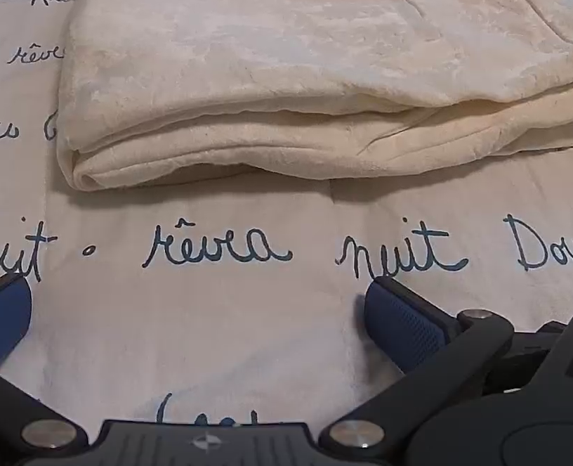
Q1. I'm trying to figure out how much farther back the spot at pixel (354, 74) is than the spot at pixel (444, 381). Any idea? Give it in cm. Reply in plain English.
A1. Just about 10.3 cm.

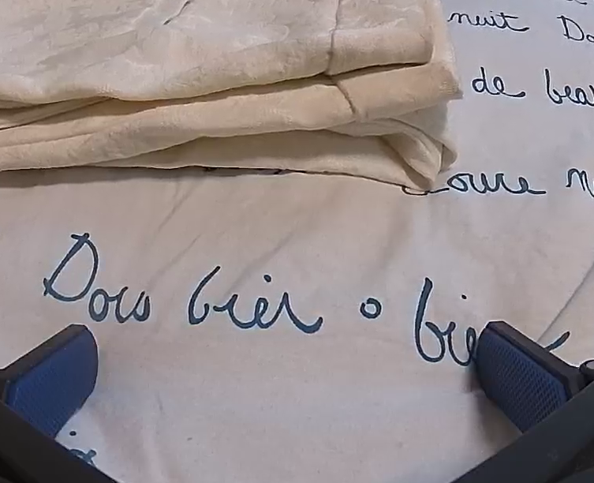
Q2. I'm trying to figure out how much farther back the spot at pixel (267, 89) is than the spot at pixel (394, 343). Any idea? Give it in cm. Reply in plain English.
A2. Just about 3.9 cm.

